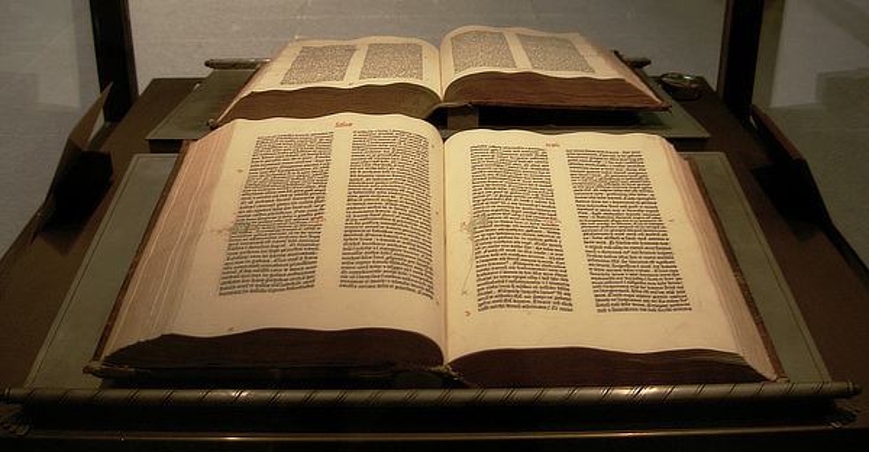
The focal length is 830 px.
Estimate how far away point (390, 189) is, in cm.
93.9
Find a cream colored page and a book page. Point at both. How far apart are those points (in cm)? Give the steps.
Cream colored page: at (575, 261), depth ≈ 89.3 cm
Book page: at (320, 229), depth ≈ 89.2 cm
Difference across the image ≈ 27.7 cm
Depth difference = 89.3 - 89.2 = 0.1 cm
Total distance = √(difference across the image² + depth difference²) = √(27.7² + 0.1²) = 27.7 cm
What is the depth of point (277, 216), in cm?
91.9
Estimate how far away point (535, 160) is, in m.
1.020
